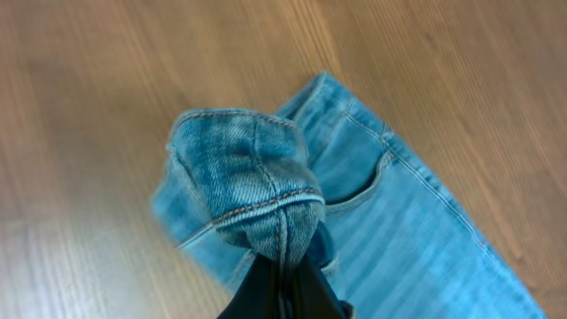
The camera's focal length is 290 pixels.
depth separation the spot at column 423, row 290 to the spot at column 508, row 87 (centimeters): 5.5
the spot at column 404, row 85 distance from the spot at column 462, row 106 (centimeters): 7.6
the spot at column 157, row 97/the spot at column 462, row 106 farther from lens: spot at column 462, row 106
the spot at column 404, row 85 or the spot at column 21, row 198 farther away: spot at column 404, row 85
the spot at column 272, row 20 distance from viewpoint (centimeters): 29.6
